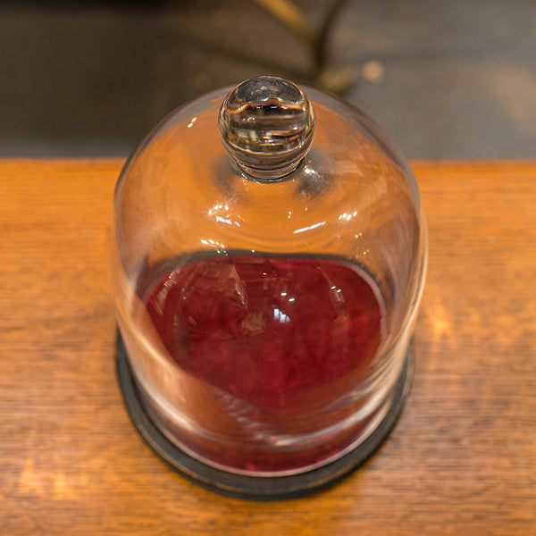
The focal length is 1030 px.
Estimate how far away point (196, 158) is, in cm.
49.5
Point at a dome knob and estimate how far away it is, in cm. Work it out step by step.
Position in the image: (266, 127)
Endpoints: (263, 76), (270, 180)
Apparent span = √((270 - 263)² + (180 - 76)²) = 104 px
True span ≈ 4.5 cm
Distance from the camera = focal length × true span / apparent span = 1030 × 4.5 / 104 = 44.6 cm
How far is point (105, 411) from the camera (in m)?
0.550
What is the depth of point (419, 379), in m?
0.561
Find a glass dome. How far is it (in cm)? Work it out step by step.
Position in the image: (268, 275)
Endpoints: (265, 476), (268, 77)
Apparent span = √((268 - 265)² + (476 - 77)²) = 399 px
True span ≈ 19.3 cm
Distance from the camera = focal length × true span / apparent span = 1030 × 19.3 / 399 = 49.8 cm
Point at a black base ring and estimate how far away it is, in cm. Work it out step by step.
Position in the image: (256, 482)
Endpoints: (138, 431), (369, 456)
Apparent span = √((369 - 138)² + (456 - 431)²) = 232 px
True span ≈ 11.9 cm
Distance from the camera = focal length × true span / apparent span = 1030 × 11.9 / 232 = 52.8 cm
